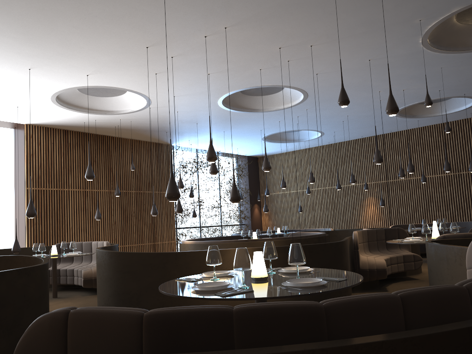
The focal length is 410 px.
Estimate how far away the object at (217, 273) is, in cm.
383.3
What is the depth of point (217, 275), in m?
3.83
